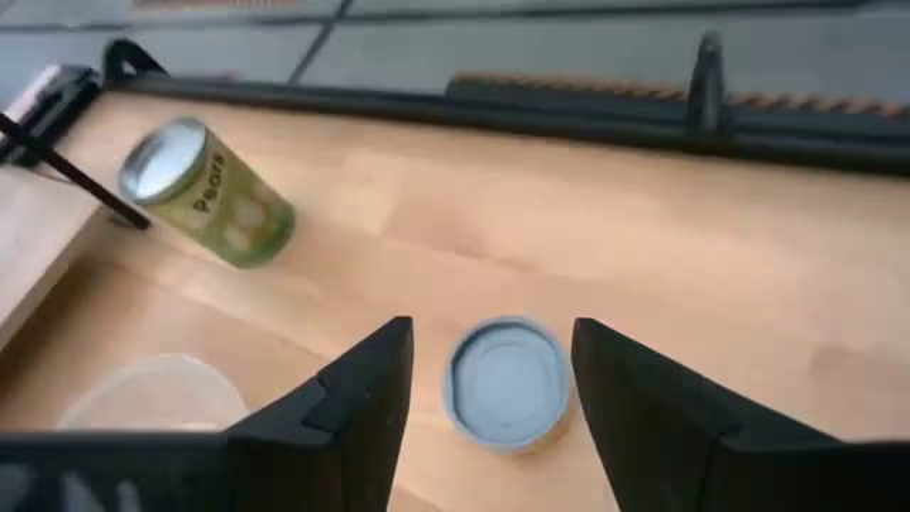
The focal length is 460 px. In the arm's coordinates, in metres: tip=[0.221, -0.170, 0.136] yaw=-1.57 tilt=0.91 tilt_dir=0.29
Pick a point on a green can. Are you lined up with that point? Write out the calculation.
Green can: pixel (188, 179)
Where the gripper would land if lowered vertically: (578, 428)
Offset right in the picture ~ -0.210 m
Offset up in the picture ~ 0.142 m
Picture right, in the arm's axes = (cos(yaw), sin(yaw)) = (cos(-1.57), sin(-1.57)) = (0.001, -1.000)
Picture up, in the arm's axes = (-sin(yaw), cos(yaw)) = (1.000, 0.001)
Move = offset right * picture right + offset up * picture up = -0.210 * (0.001, -1.000) + 0.142 * (1.000, 0.001) = (0.142, 0.210) m
New position = tip + move = (0.221, -0.170) + (0.142, 0.210) = (0.363, 0.040) m
Distance to move = sqrt(0.142**2 + 0.210**2) = 0.254 m
Lined up (within 0.02 m)? 0.254 >= 0.02, so no
